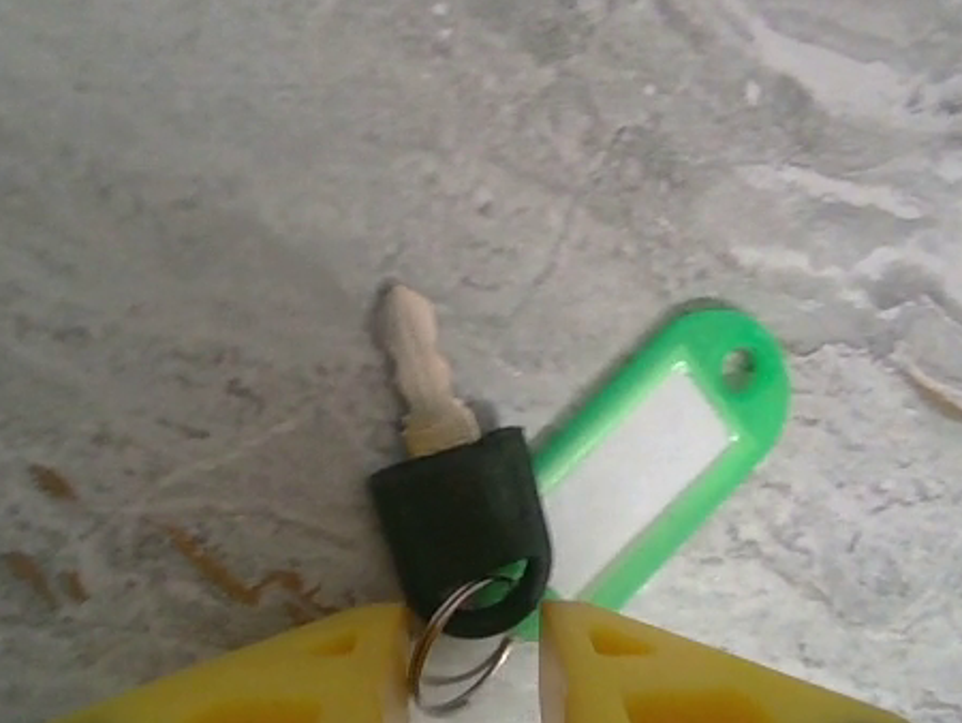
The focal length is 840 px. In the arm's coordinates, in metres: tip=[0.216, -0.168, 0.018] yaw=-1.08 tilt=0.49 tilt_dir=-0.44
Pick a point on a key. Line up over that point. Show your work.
Key: pixel (454, 484)
Going straight down, the gripper lands at: (464, 642)
Offset right in the image ≈ -0.001 m
Offset up in the image ≈ 0.020 m
Image right, in the arm's axes = (cos(yaw), sin(yaw)) = (cos(-1.08), sin(-1.08)) = (0.471, -0.882)
Image up, in the arm's axes = (-sin(yaw), cos(yaw)) = (0.882, 0.471)
Move = offset right × image right + offset up × image up = -0.001 × (0.471, -0.882) + 0.020 × (0.882, 0.471) = (0.017, 0.010) m
New position = tip + move = (0.216, -0.168) + (0.017, 0.010) = (0.233, -0.158) m
Distance to move = √(0.017² + 0.010²) = 0.01972 m
Lined up before moving (within 0.02 m)? 0.01972 < 0.02, so yes
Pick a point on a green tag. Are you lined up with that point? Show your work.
Green tag: pixel (653, 454)
Going straight down, the gripper lands at: (464, 642)
Offset right in the image ≈ 0.027 m
Offset up in the image ≈ 0.019 m
Image right, in the arm's axes = (cos(yaw), sin(yaw)) = (cos(-1.08), sin(-1.08)) = (0.471, -0.882)
Image up, in the arm's axes = (-sin(yaw), cos(yaw)) = (0.882, 0.471)
Move = offset right × image right + offset up × image up = 0.027 × (0.471, -0.882) + 0.019 × (0.882, 0.471) = (0.029, -0.015) m
New position = tip + move = (0.216, -0.168) + (0.029, -0.015) = (0.245, -0.183) m
Distance to move = √(0.029² + (-0.015)²) = 0.033 m
Lined up (within 0.02 m)? 0.033 ≥ 0.02, so no
